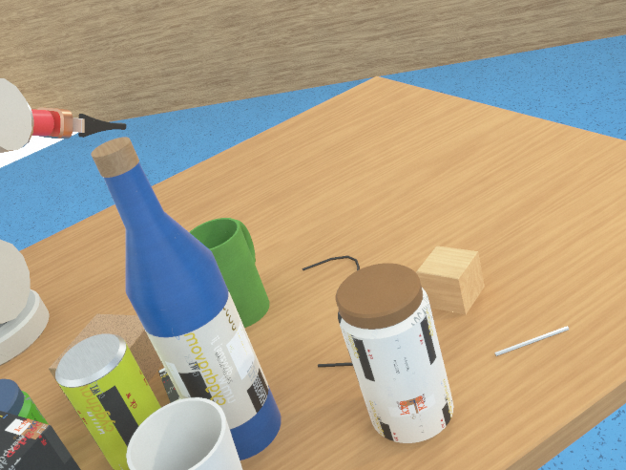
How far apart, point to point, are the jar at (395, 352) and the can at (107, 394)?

251 mm

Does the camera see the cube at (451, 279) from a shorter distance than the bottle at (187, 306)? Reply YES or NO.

NO

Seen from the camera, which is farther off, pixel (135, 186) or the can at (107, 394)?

the can at (107, 394)

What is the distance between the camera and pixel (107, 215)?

1141 mm

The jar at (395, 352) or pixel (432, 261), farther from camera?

pixel (432, 261)

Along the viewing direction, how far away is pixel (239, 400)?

577 mm

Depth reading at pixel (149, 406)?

613 mm

